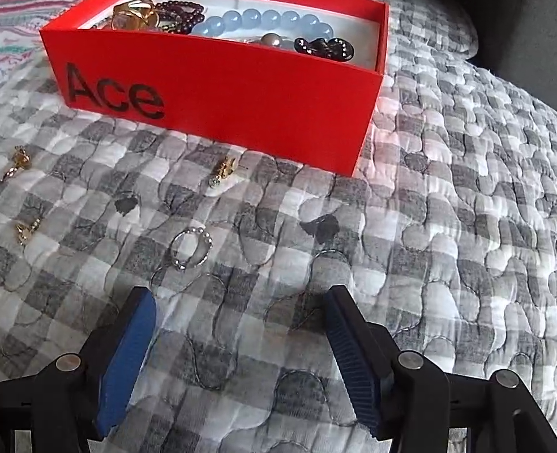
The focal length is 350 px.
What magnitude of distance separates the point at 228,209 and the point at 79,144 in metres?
0.097

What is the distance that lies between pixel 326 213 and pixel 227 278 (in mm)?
52

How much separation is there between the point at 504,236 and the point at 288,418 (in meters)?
0.136

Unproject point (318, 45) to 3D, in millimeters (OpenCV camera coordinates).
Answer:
(19, -76, 132)

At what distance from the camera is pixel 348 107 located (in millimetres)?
132

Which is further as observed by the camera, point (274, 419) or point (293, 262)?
point (293, 262)

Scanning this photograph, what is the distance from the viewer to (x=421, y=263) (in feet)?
0.457

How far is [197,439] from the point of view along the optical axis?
94 millimetres

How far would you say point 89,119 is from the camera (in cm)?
17.7

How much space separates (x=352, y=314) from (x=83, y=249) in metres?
0.108

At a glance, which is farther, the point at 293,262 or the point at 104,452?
the point at 293,262

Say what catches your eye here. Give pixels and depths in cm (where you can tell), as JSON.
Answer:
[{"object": "gold flower ring", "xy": [17, 162]}, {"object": "blue bead bracelet", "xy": [264, 22]}, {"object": "silver ring", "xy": [190, 248]}, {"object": "gold earring", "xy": [26, 230], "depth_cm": 12.9}]

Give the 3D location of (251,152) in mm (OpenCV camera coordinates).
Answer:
(-13, -37, 169)

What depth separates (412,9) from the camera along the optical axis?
34.0 cm

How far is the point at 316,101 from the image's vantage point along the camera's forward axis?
13.5cm

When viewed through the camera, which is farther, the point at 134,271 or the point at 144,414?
the point at 134,271

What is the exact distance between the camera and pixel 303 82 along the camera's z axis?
0.423 ft

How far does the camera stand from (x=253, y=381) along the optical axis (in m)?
0.108
